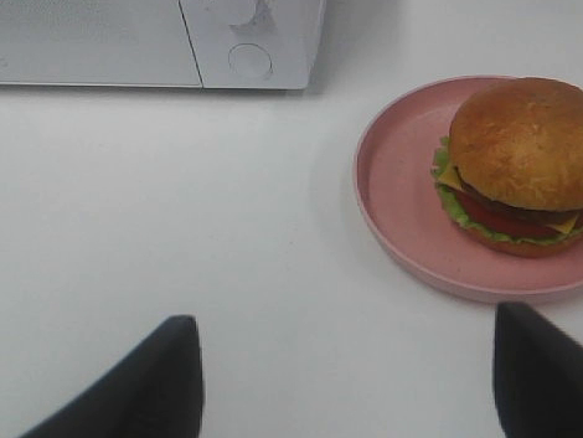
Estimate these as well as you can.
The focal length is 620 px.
<question>Between the pink plate @ (400, 180) and the burger @ (530, 160), which sits closer to the tool tip?
Options: the pink plate | the burger</question>
<answer>the burger</answer>
